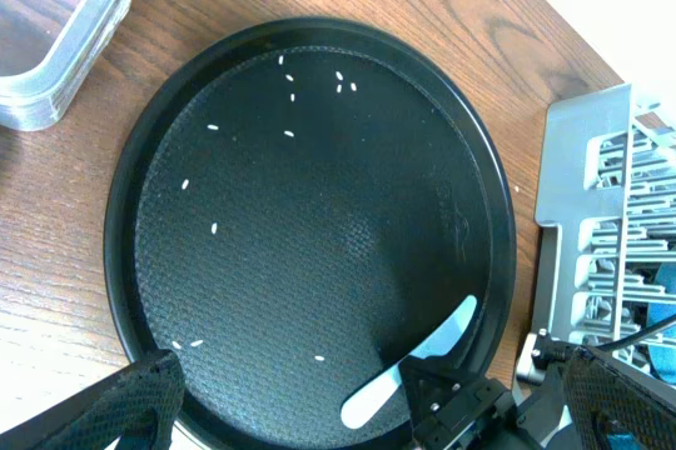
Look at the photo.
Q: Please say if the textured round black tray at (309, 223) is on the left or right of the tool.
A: The answer is left.
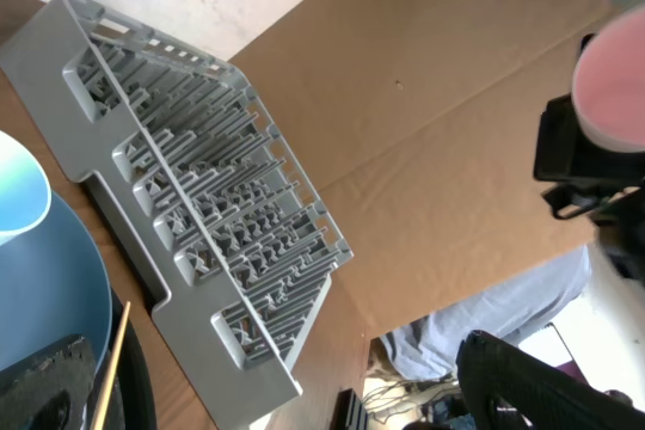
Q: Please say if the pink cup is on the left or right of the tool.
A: The answer is right.
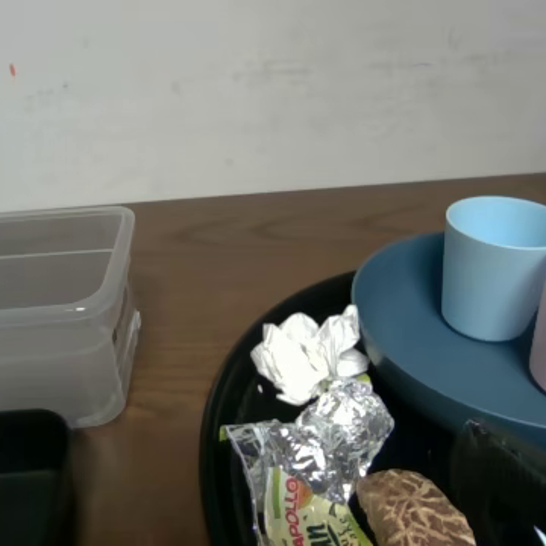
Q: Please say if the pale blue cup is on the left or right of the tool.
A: The answer is right.
